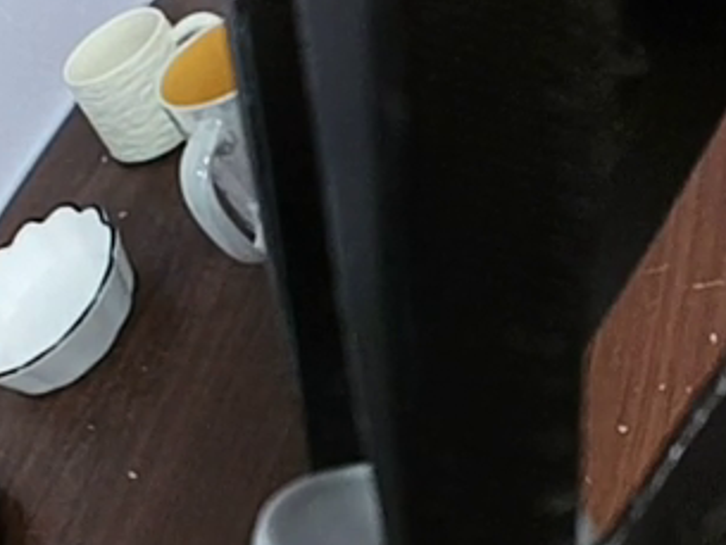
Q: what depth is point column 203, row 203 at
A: Approx. 40.8 cm.
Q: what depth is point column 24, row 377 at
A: Approx. 47.0 cm.
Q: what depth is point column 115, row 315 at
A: Approx. 49.2 cm.
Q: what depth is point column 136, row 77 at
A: Approx. 56.1 cm.
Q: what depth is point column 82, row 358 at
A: Approx. 48.2 cm.
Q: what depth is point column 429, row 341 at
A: Approx. 3.8 cm.
